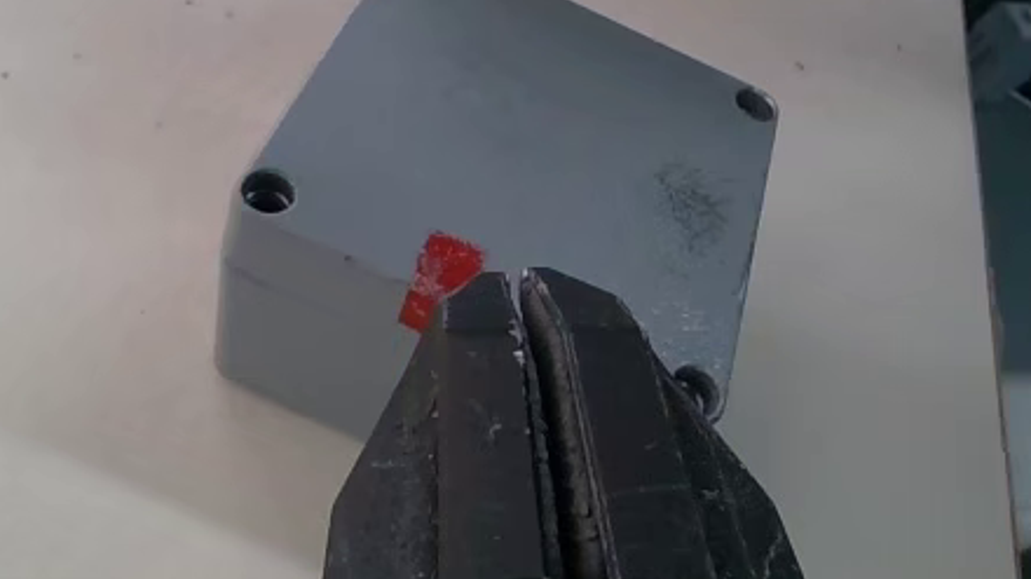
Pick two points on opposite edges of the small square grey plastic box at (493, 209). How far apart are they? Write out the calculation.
Physical size: about 7.8 cm
Endpoints: (255, 164), (747, 257)
Apparent size = sqrt((747 - 255)^2 + (257 - 164)^2) = 501 px
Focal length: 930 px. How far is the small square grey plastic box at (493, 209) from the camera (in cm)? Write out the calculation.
Depth = focal length * physical size / apparent size = 930 * 7.8 / 501 = 14.5 cm
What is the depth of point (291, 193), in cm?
13.1
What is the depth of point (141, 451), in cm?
15.9
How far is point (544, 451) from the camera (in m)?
0.068
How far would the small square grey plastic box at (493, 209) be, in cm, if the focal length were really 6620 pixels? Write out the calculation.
Depth = focal length * physical size / apparent size = 6620 * 7.8 / 501 = 103.1 cm
